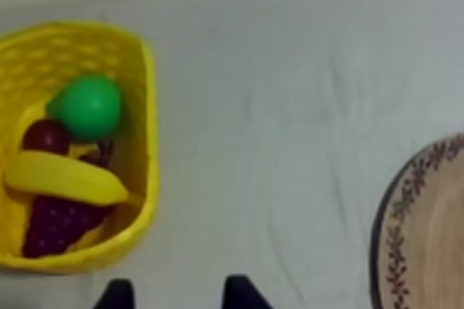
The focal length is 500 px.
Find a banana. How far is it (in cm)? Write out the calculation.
Location: (66, 178)
Edge pixels: (64, 197), (71, 158)
Apparent size = √((71 − 64)² + (197 − 158)²) = 40 px
Physical size ≈ 3.7 cm
Depth = focal length × physical size / apparent size = 500 × 3.7 / 40 = 46.2 cm
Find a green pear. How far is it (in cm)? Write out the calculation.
Location: (85, 107)
Edge pixels: (69, 132), (115, 80)
Apparent size = √((115 − 69)² + (132 − 80)²) = 69 px
Physical size ≈ 7.1 cm
Depth = focal length × physical size / apparent size = 500 × 7.1 / 69 = 51.4 cm
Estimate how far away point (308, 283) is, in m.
0.46
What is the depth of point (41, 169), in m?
0.46
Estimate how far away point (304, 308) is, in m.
0.45
